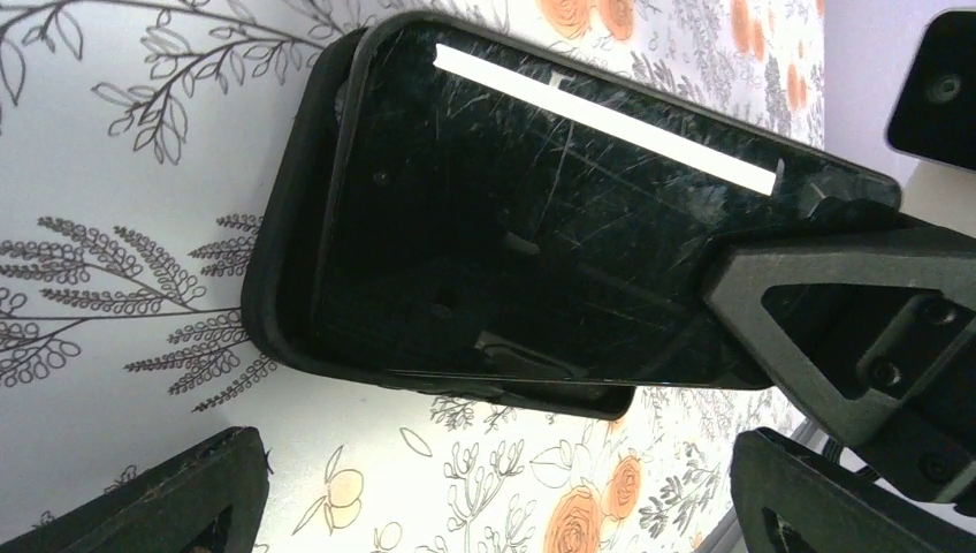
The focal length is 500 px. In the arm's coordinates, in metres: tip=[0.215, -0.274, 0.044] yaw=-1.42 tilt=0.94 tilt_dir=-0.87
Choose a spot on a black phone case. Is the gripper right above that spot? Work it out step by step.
Black phone case: at (267, 264)
Where the gripper would land: (377, 418)
Error right in the image ~ -0.029 m
Error up in the image ~ 0.037 m
Image right, in the arm's axes = (cos(yaw), sin(yaw)) = (cos(-1.42), sin(-1.42)) = (0.150, -0.989)
Image up, in the arm's axes = (-sin(yaw), cos(yaw)) = (0.989, 0.150)
Move = error right * image right + error up * image up = -0.029 * (0.150, -0.989) + 0.037 * (0.989, 0.150) = (0.032, 0.034) m
Goal = tip + move = (0.215, -0.274) + (0.032, 0.034) = (0.247, -0.240) m
Distance to move = sqrt(0.032**2 + 0.034**2) = 0.047 m
Lined up (within 0.02 m)? 0.047 >= 0.02, so no
